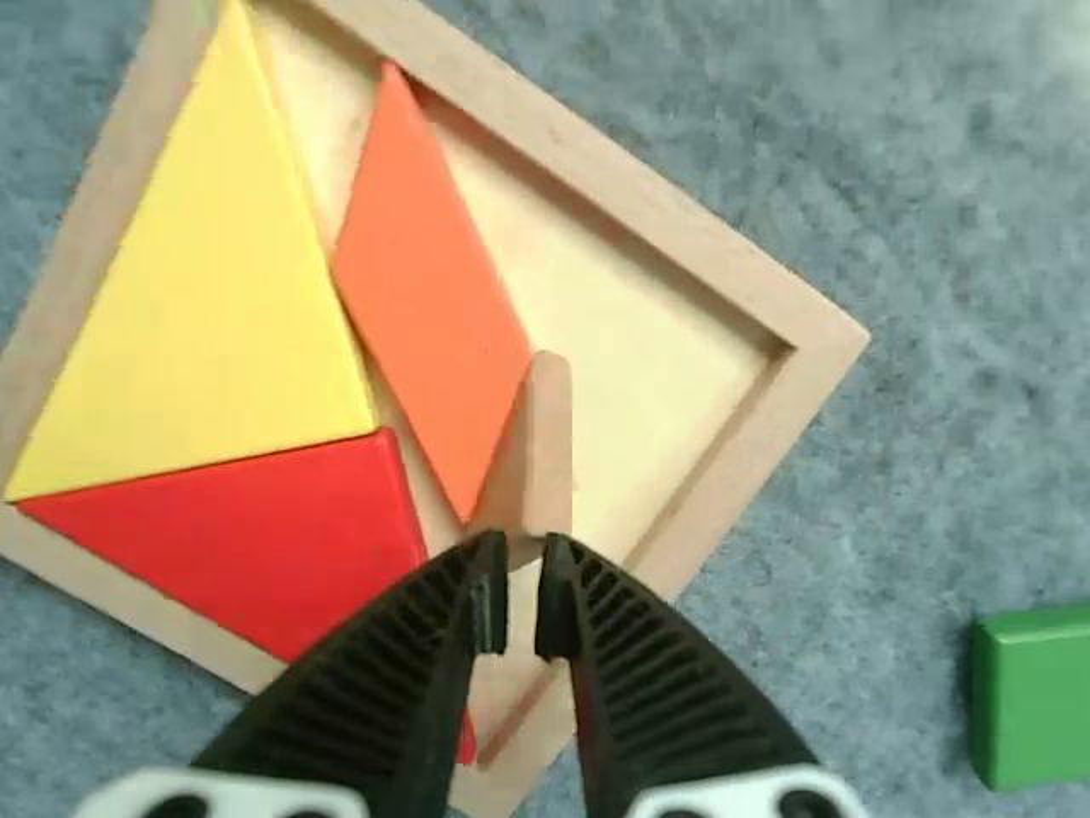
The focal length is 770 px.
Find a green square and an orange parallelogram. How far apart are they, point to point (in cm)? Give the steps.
Green square: at (1031, 699), depth ≈ 14.7 cm
Orange parallelogram: at (428, 290), depth ≈ 12.9 cm
Gap in the image plane ≈ 13.5 cm
Depth gap = 14.7 - 12.9 = 1.8 cm
Distance = sqrt(gap in the image plane^2 + depth gap^2) = sqrt(13.5^2 + 1.8^2) = 13.6 cm
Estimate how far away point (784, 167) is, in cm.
13.2
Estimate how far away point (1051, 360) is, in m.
0.142
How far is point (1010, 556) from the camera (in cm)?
15.1
